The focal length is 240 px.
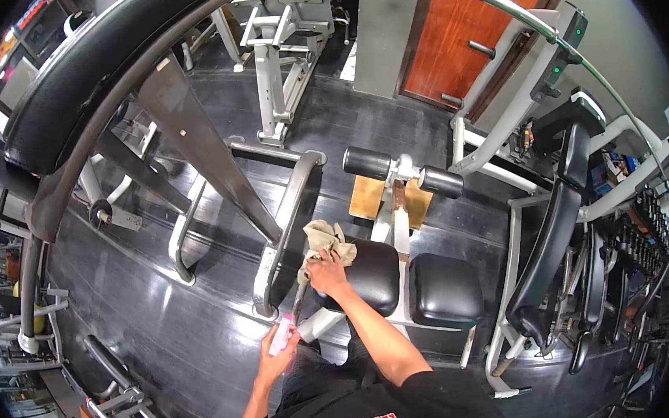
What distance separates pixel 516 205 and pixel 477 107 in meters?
0.783

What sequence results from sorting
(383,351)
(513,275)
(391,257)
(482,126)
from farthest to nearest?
(482,126), (513,275), (391,257), (383,351)

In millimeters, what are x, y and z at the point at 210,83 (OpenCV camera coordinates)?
(-1175, -1222, 1886)

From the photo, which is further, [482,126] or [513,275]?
[482,126]

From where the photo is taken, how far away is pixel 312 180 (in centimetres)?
149.2

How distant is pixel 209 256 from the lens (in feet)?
4.785

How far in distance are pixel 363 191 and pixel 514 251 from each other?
1.148 m

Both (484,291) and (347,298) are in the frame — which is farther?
(484,291)

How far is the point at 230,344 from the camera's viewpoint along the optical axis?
1261mm

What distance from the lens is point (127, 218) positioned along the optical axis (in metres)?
1.349

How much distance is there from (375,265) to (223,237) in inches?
46.20

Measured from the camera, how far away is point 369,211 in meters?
1.342

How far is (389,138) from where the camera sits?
1.574 meters

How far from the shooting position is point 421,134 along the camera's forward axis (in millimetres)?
1585

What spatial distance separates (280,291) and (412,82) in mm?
1700

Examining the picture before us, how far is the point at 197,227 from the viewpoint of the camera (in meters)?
1.513

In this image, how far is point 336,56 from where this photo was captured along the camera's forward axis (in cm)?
183.3

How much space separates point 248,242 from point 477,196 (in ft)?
5.090

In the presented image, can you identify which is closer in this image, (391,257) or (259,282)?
(391,257)

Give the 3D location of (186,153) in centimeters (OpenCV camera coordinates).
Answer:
(-28.9, -11.2, 40.4)

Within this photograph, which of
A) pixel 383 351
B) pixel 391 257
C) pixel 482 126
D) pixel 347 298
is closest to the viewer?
pixel 383 351

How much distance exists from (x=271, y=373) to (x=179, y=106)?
0.527 meters

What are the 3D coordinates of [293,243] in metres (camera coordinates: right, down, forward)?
(-0.246, 0.209, 1.434)
